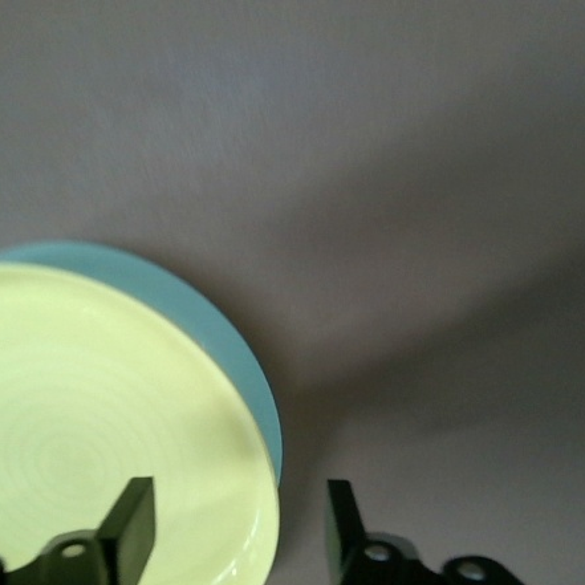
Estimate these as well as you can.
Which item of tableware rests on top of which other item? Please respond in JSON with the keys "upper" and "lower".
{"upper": "yellow plate", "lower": "blue plate"}
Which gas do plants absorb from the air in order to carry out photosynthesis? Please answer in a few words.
Carbon dioxide
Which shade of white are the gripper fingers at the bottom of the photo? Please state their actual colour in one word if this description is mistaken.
Black
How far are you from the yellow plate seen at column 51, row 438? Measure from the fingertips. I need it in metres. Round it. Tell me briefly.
My estimate: 0.12 m.
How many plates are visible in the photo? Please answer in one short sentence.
There are two plates visible.
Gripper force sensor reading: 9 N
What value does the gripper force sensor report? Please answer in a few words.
9 N
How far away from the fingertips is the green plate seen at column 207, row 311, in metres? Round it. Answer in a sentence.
Distance is 0.08 m.
